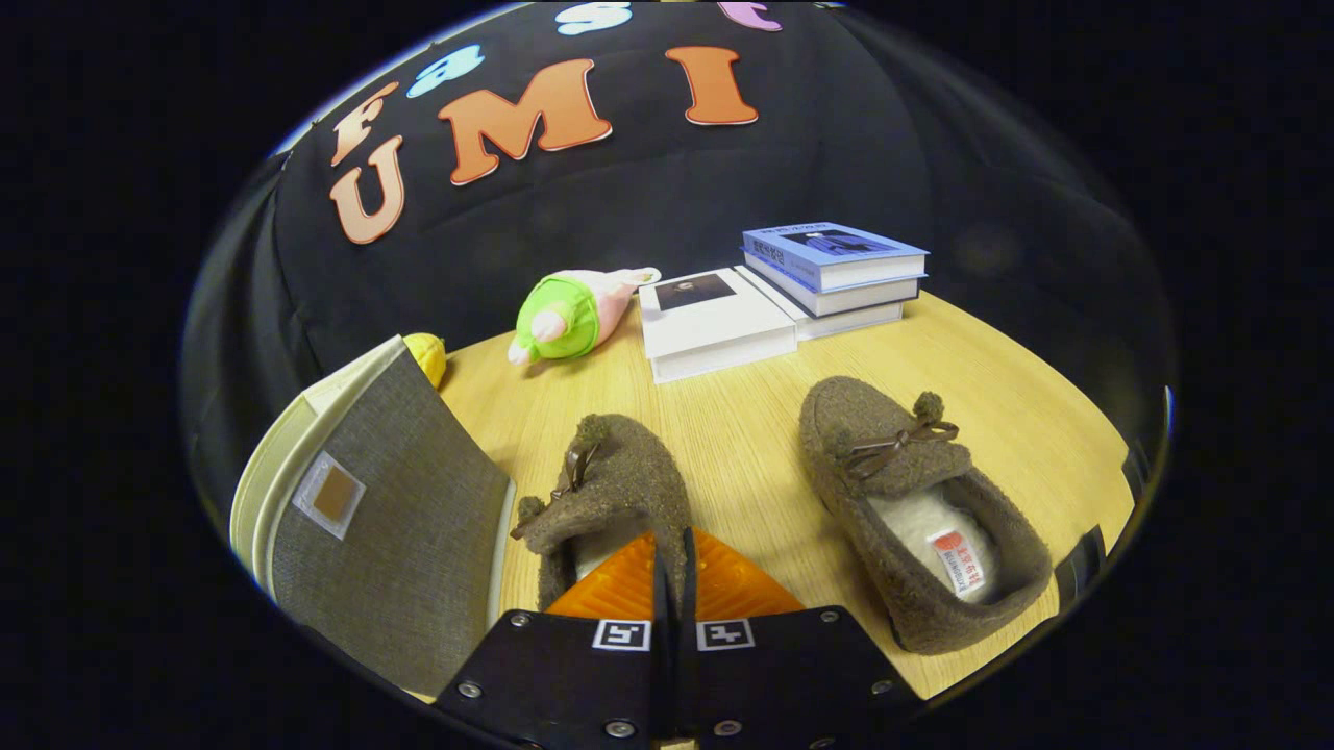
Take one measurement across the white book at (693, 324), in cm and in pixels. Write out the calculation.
Actual size ≈ 16.1 cm
Edge pixels: (644, 336), (775, 305)
Size in the image = √((775 − 644)² + (336 − 305)²) = 135 px
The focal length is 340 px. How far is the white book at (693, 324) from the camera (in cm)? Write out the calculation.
Depth = focal length × actual size ÷ size in the image = 340 × 16.1 ÷ 135 = 40.5 cm
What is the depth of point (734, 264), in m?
0.695
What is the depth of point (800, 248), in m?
0.358
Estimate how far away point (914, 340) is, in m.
0.330
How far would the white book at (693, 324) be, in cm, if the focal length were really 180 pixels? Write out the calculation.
Depth = focal length × actual size ÷ size in the image = 180 × 16.1 ÷ 135 = 21.5 cm
